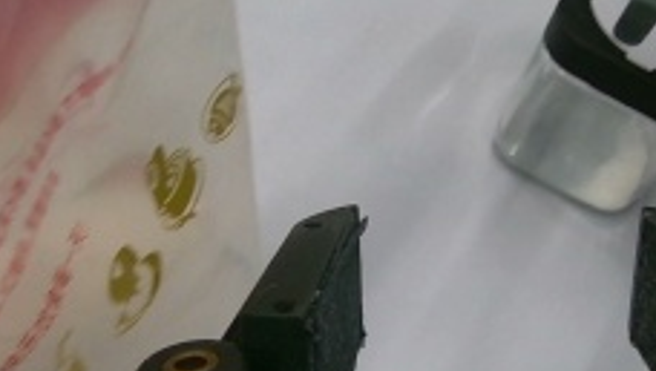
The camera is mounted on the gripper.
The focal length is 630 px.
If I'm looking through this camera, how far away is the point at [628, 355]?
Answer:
~24.2 cm
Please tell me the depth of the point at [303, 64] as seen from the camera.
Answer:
~30.7 cm
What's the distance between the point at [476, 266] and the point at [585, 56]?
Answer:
~9.5 cm
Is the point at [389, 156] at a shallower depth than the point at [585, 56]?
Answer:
No
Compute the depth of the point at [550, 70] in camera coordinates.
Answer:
~23.4 cm
